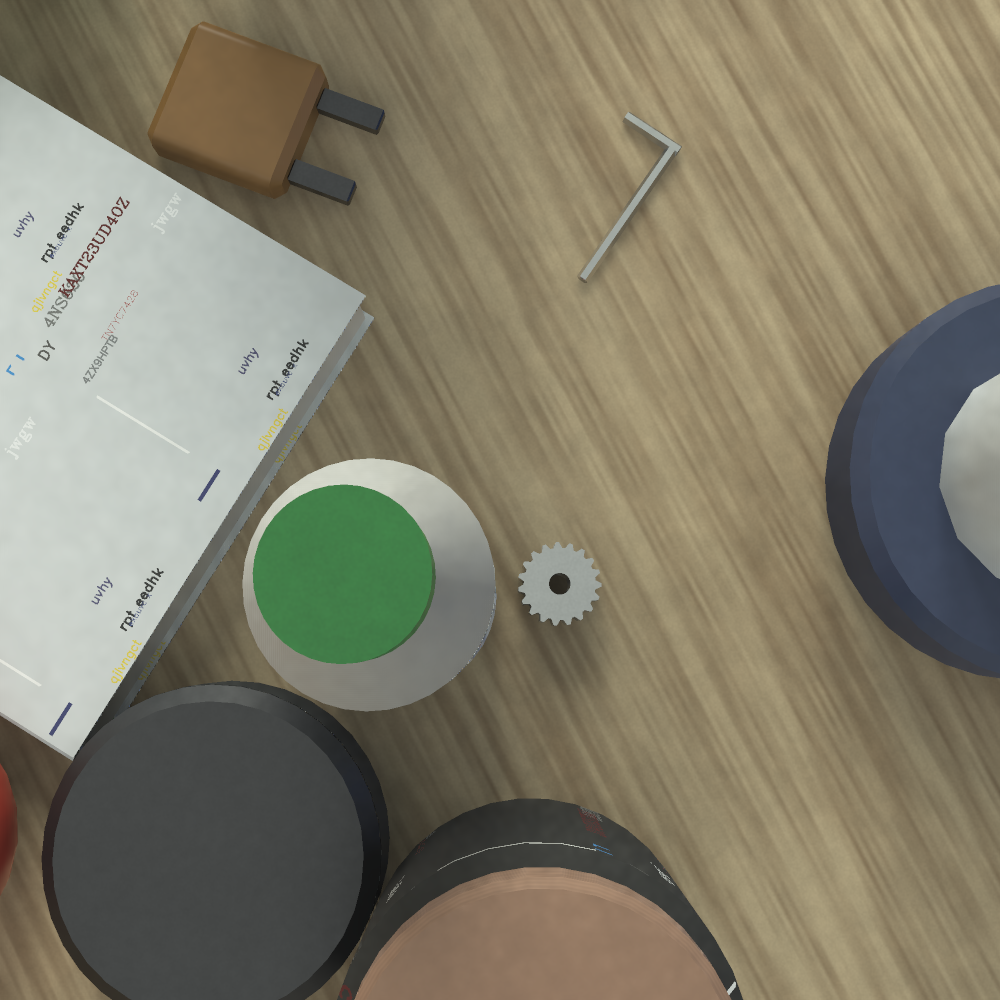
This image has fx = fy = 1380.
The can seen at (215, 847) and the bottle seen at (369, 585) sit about 14.1 centimetres from each other.
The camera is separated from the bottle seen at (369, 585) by 23.0 centimetres.
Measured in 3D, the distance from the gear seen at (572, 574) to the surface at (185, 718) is 10.6 centimetres.
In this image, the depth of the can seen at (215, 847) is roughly 34.1 centimetres.
